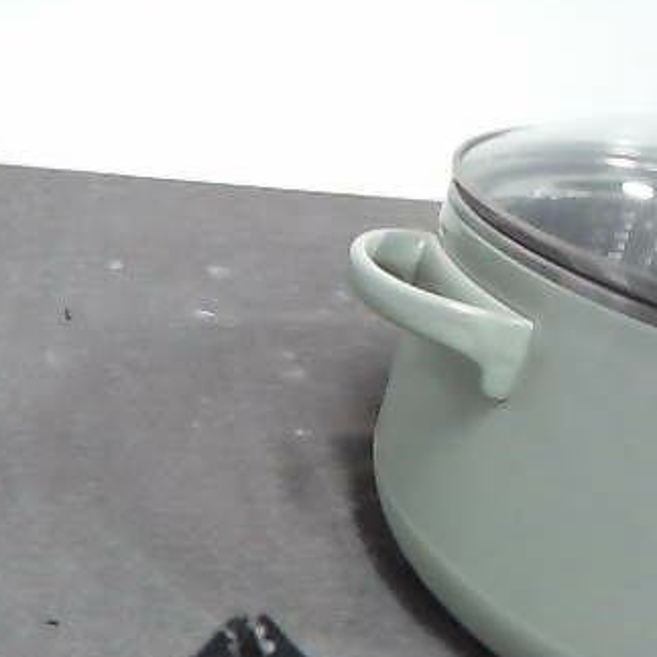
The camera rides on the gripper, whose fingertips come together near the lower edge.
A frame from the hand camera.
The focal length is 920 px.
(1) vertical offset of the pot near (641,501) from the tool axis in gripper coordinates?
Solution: Down: 0.022 m
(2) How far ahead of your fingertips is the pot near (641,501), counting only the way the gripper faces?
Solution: 0.107 m
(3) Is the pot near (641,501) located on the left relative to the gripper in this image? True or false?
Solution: False
